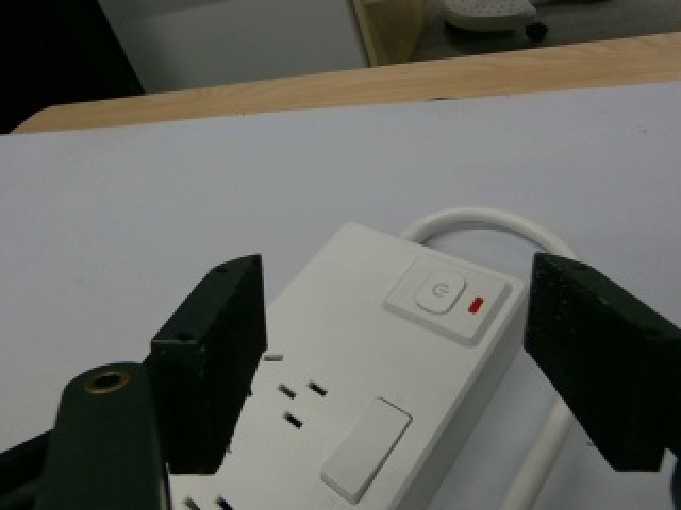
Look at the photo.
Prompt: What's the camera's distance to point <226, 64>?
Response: 56.4 inches

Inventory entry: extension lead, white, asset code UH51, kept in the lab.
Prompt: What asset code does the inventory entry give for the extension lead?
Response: The asset code is UH51.

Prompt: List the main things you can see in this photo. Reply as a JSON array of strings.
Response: ["power strip", "white cable", "table", "black gripper fingers"]

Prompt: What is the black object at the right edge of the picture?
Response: It is one of the gripper's fingers.

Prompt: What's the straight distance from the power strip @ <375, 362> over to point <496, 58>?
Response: 11.4 inches

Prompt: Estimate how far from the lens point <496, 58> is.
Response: 13.7 inches

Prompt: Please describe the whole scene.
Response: A white power strip with a cable lies on a pale tabletop with a wood-coloured edge. Two black gripper fingers reach in from the left and right sides, on either side of the strip. Beyond the table, part of the floor and some furniture can be seen.

